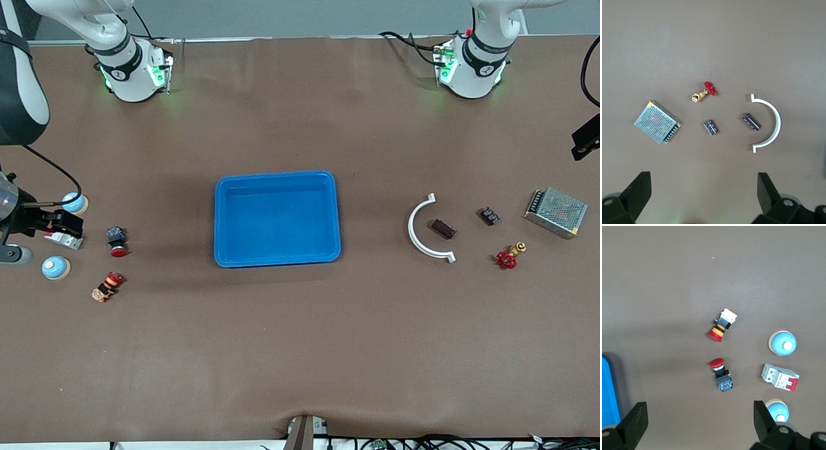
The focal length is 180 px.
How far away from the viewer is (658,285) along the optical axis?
1.418 feet

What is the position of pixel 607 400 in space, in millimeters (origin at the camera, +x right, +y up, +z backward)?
(-280, -165, -469)

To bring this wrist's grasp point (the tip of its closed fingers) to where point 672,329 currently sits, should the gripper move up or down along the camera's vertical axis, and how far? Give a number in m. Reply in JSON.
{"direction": "up", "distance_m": 0.081}

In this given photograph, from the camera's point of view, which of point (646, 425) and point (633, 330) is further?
point (633, 330)

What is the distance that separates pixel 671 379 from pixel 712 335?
0.536 ft

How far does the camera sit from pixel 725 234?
1.376 feet

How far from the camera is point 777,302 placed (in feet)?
1.468

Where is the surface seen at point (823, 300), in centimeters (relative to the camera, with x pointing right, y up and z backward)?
(27.4, 9.3, -44.9)

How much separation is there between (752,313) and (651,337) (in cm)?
26.1

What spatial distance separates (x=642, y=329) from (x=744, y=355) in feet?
0.880

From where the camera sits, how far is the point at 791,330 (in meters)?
0.459

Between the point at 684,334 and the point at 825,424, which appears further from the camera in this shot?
the point at 825,424

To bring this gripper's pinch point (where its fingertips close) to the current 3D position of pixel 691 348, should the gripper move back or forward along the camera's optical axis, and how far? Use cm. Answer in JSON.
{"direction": "forward", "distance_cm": 29.5}

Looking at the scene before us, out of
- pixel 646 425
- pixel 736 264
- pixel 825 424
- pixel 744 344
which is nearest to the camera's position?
pixel 646 425

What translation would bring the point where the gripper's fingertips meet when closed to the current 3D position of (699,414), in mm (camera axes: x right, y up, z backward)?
(-26, -146, -323)

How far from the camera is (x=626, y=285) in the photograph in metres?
0.430

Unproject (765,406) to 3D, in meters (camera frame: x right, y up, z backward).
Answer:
(0.039, -0.052, -0.137)

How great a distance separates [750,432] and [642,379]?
0.329 metres

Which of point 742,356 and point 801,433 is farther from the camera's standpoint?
point 801,433

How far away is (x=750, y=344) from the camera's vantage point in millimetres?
462

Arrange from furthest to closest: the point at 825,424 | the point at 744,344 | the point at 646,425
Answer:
the point at 825,424, the point at 744,344, the point at 646,425

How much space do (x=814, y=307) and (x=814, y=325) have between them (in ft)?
0.146

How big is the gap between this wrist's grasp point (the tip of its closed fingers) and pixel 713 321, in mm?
304

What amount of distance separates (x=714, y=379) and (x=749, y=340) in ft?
0.445

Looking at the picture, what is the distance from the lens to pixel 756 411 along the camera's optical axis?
0.137 m

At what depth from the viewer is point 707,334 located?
0.454 meters

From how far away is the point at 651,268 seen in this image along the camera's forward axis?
16.77 inches
